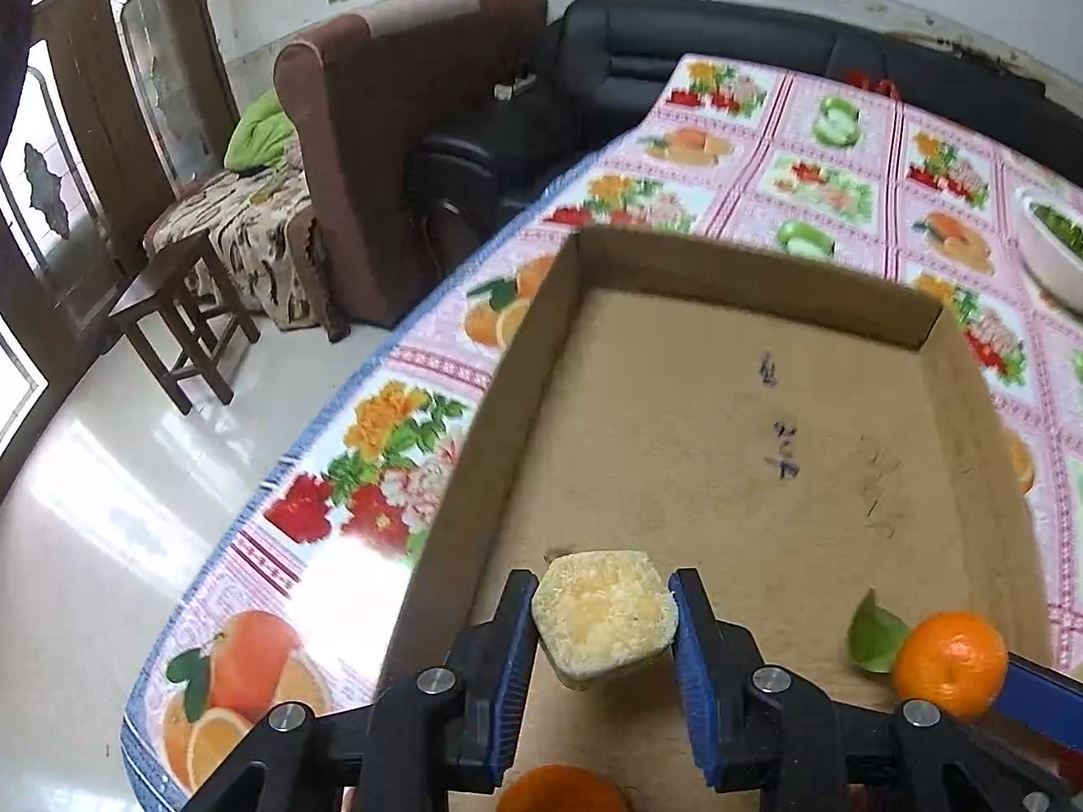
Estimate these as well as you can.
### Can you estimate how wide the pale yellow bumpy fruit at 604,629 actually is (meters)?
A gripper closing on the pale yellow bumpy fruit at 604,629 needs an opening of about 0.03 m.

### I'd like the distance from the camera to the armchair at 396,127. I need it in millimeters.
The camera sees the armchair at 396,127 at a depth of 1004 mm.

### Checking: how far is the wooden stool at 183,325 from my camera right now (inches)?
In camera coordinates, the wooden stool at 183,325 has a depth of 42 in.

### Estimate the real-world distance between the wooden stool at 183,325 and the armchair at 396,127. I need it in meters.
distance from the wooden stool at 183,325 to the armchair at 396,127 is roughly 0.83 m

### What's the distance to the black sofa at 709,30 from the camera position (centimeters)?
In camera coordinates, the black sofa at 709,30 has a depth of 103 cm.

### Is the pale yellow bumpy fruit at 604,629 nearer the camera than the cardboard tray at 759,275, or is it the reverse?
Weighing the pale yellow bumpy fruit at 604,629 against the cardboard tray at 759,275 for camera distance, the nearer is the pale yellow bumpy fruit.

